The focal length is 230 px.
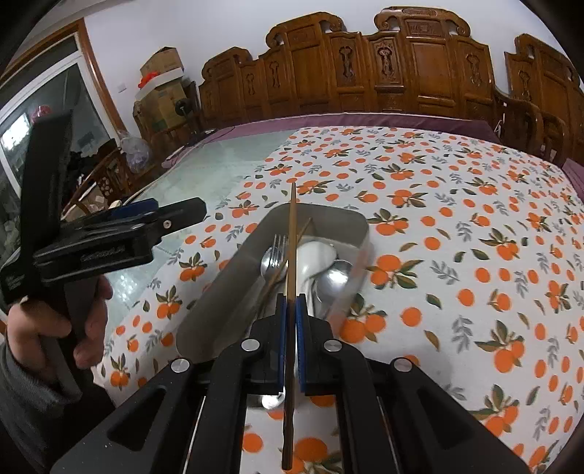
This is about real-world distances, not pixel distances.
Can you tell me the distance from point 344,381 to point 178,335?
173mm

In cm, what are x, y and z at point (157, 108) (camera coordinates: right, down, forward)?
(-111.0, -114.2, 136.6)

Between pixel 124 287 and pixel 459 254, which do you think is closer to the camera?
pixel 459 254

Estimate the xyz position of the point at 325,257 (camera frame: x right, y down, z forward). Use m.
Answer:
(0.037, 0.012, 0.237)

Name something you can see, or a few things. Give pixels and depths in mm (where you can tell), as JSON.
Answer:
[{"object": "tray", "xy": [329, 212], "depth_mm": 249}, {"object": "brown chopstick", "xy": [292, 236]}, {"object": "metal spoon", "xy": [336, 276], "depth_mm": 220}, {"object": "fork", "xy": [278, 247], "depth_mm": 273}]

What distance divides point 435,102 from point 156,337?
1344mm

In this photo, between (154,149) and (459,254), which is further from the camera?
(154,149)

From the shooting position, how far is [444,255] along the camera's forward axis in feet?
0.718

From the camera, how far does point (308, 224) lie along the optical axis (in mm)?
277

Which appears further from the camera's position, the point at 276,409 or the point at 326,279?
the point at 326,279

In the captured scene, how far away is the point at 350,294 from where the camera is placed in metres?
0.199

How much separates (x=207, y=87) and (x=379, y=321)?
80.05 inches

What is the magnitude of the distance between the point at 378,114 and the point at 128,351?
125.3cm

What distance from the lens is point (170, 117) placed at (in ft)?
4.786

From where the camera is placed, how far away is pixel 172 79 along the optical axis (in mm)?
1325

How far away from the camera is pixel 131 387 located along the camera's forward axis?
0.194 meters

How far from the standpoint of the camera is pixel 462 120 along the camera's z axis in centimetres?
71.3

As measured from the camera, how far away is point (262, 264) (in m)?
0.270
